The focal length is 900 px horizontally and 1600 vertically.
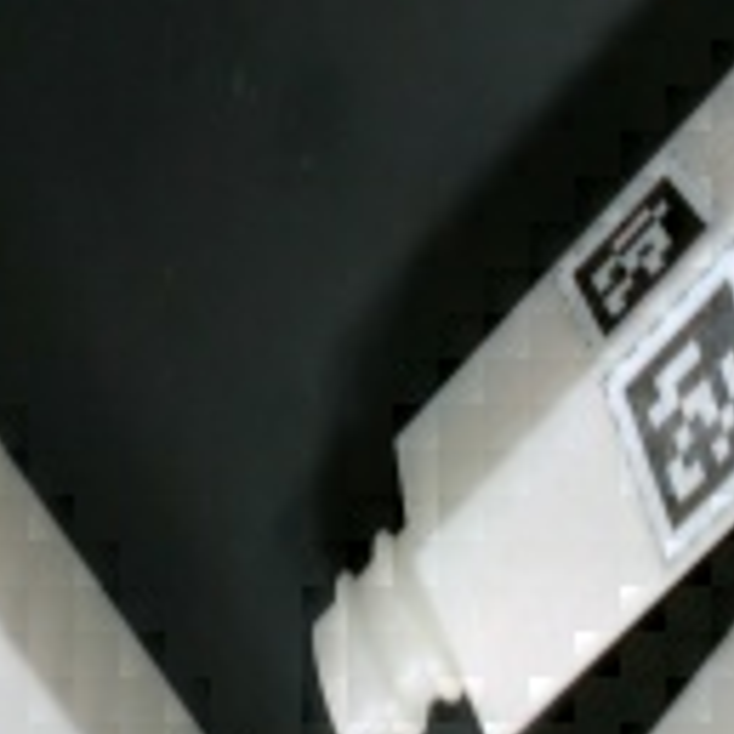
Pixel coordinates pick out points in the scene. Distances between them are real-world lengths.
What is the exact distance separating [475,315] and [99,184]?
7.8 centimetres

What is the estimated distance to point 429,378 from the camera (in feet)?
0.624

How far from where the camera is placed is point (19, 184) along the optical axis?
0.175 m

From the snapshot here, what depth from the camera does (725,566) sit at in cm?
20.5

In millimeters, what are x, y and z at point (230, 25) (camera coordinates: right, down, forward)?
(-26, -37, 172)

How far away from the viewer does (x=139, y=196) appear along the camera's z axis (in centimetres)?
17.7

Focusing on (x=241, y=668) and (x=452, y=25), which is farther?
(x=241, y=668)

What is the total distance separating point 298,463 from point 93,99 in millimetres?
59

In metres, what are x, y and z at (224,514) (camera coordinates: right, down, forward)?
(-0.031, 0.018, 0.193)

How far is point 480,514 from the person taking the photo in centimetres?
16.5

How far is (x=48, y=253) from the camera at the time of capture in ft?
0.584

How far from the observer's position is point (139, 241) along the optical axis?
0.179 metres

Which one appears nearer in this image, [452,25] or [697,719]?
[452,25]

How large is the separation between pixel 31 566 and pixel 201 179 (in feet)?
0.179

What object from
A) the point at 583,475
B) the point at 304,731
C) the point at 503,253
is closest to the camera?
the point at 583,475

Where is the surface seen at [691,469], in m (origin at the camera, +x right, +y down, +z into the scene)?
(0.058, 0.011, 0.166)

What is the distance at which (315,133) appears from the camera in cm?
17.7

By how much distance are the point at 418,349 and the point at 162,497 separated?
0.058 m

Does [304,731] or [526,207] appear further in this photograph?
[304,731]

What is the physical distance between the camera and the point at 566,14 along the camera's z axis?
17.7 centimetres

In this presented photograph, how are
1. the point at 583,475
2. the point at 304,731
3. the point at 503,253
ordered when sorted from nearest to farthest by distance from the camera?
1. the point at 583,475
2. the point at 503,253
3. the point at 304,731

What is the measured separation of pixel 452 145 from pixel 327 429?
0.138 feet

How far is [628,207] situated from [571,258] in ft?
0.039
